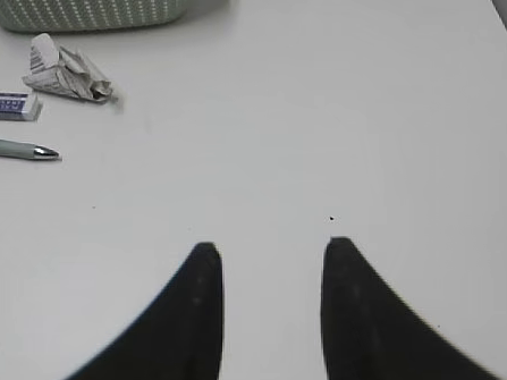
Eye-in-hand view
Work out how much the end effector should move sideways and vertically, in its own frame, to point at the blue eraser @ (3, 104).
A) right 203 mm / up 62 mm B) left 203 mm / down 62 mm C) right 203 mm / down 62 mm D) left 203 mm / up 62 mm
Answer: B
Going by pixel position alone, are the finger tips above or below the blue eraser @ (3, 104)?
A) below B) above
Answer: A
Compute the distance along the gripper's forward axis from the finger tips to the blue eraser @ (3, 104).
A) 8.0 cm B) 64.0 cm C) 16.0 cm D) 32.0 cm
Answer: D
